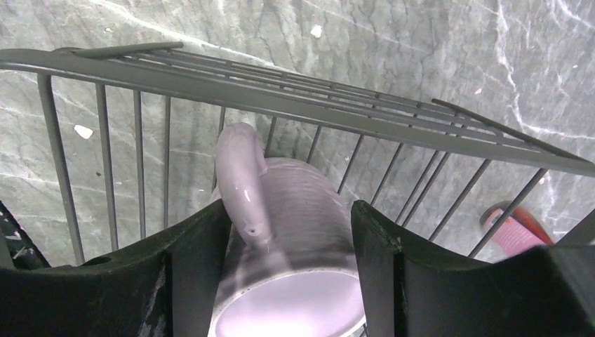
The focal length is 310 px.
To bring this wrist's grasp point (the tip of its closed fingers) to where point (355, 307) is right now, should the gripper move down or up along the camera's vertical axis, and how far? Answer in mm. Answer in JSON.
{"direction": "down", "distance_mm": 48}

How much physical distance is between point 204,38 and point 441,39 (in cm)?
14.9

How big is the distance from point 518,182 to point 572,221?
12.4cm

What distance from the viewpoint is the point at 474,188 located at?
11.21 inches

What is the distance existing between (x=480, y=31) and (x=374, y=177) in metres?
0.127

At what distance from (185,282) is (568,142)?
1.088ft

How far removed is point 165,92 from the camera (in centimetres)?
7.5

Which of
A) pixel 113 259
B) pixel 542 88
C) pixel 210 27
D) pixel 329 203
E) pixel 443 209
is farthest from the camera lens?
pixel 443 209

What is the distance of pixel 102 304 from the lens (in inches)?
2.17

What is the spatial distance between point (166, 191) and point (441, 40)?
0.220m

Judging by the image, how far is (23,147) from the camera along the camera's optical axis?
19.4cm

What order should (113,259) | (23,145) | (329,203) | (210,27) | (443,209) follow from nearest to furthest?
(113,259), (329,203), (210,27), (23,145), (443,209)

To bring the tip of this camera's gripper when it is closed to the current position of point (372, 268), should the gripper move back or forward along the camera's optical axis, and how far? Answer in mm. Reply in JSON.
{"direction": "back", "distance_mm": 47}

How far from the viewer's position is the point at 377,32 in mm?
188

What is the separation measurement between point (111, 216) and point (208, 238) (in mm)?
156

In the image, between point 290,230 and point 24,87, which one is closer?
point 290,230

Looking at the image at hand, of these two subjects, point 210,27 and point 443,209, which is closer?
point 210,27

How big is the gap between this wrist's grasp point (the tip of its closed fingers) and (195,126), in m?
0.098

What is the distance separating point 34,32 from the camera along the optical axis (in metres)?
0.159

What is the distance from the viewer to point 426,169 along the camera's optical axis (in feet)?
0.848

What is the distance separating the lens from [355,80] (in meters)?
0.203

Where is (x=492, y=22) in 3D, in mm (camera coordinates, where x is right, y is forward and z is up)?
(123, 195, 94)

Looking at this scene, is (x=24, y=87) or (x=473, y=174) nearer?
(x=24, y=87)

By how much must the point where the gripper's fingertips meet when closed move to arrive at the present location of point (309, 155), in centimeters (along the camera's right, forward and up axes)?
(1.1, 8.1, 2.7)

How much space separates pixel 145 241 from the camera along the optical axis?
0.092 meters

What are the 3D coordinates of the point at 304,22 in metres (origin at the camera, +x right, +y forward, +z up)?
(0.001, 0.177, 0.085)

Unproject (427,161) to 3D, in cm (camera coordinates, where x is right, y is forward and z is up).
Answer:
(10.5, 25.6, 0.4)
